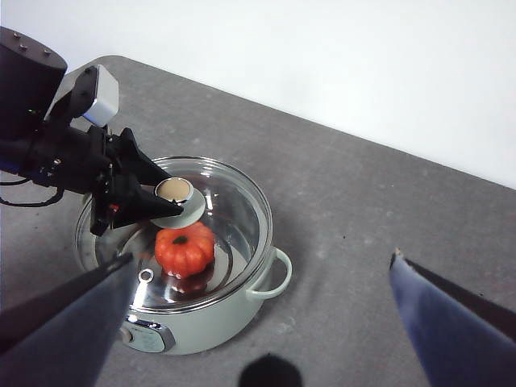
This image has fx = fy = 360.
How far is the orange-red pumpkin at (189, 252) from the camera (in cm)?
47.2
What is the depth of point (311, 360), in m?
0.490
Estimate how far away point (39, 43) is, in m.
0.307
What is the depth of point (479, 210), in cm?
69.9
